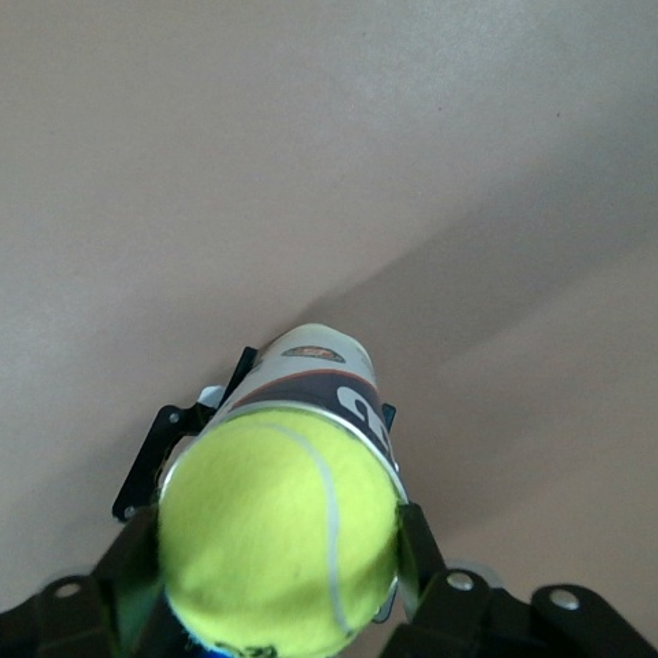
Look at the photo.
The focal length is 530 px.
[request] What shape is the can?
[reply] A cylinder
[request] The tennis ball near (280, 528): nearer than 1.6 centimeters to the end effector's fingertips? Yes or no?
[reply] No
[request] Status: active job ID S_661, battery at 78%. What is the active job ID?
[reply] The active job ID is S_661.
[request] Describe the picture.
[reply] A black gripper holds a can with a bright yellow-green tennis ball at its near end, above a plain greyish-beige surface with a soft shadow.
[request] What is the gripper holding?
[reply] It is holding a can with a tennis ball at its near end.
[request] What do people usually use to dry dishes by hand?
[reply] A dish towel
